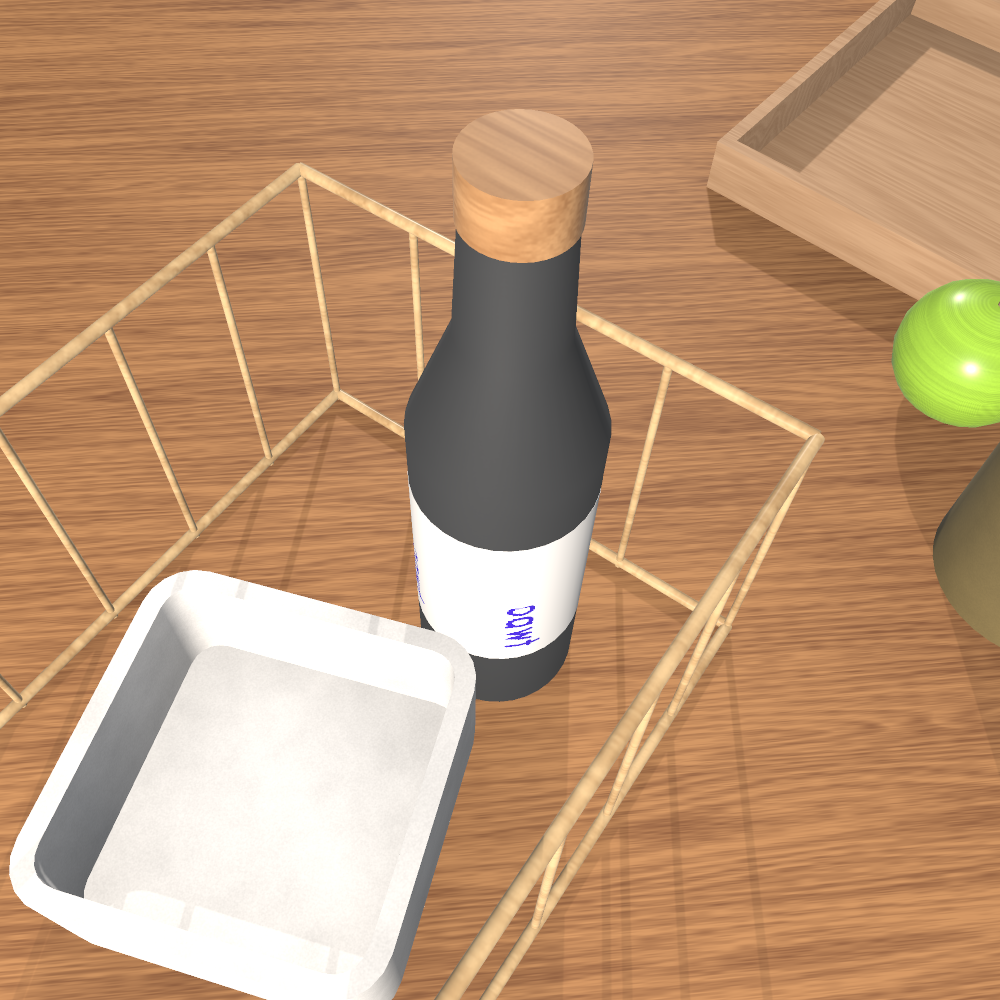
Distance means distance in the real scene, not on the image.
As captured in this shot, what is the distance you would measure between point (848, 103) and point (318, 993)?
1.804 feet

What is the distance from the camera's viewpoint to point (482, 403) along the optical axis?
258mm

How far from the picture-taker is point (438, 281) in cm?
51.5

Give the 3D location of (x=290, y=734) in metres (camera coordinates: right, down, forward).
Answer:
(-0.078, 0.088, 0.380)

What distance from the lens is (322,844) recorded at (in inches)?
14.11

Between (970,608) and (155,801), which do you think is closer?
(155,801)

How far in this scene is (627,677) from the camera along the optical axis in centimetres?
39.9

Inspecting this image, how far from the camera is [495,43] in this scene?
2.058 feet

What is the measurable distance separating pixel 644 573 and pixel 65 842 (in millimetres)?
234

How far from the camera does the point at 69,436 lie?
1.495ft

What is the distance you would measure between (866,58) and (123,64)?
0.450 m

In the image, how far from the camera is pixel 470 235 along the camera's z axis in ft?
0.725

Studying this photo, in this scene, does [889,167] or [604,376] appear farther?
[889,167]

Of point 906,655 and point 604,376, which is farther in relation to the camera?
point 604,376

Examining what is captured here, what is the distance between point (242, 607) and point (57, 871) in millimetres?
102

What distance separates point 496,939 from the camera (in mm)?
224

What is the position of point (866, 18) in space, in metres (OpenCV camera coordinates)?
(0.217, -0.285, 0.601)

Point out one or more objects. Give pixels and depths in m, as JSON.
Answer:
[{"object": "bin", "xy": [256, 792], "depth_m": 0.368}]
